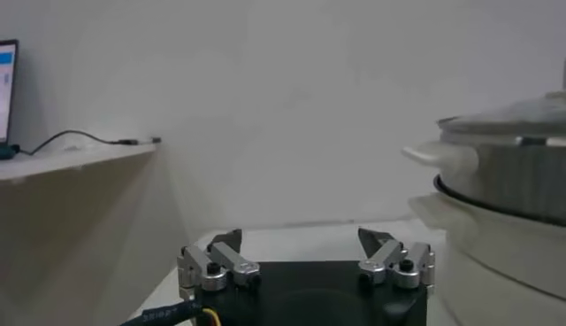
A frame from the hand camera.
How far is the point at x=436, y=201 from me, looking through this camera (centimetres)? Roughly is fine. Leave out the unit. 30
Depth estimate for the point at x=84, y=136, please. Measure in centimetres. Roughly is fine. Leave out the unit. 62
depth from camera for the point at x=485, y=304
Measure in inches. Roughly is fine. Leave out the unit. 10
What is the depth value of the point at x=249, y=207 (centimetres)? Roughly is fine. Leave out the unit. 65
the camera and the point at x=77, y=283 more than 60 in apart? no
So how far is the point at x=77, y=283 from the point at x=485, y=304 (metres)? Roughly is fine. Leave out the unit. 0.82
